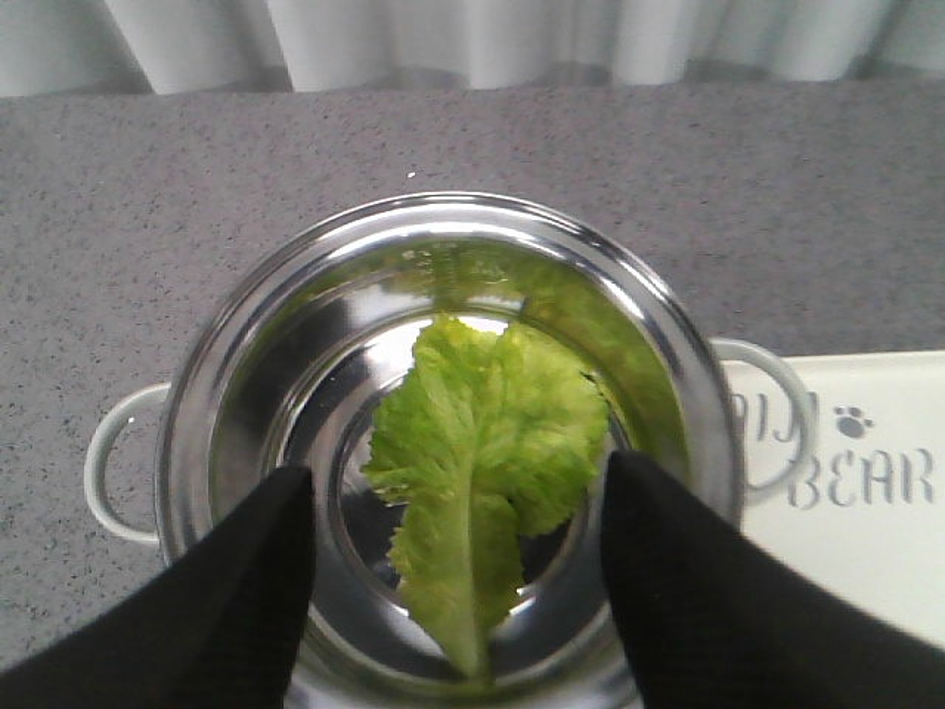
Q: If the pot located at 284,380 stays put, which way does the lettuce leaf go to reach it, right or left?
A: left
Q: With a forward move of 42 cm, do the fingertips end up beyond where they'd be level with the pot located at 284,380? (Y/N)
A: Y
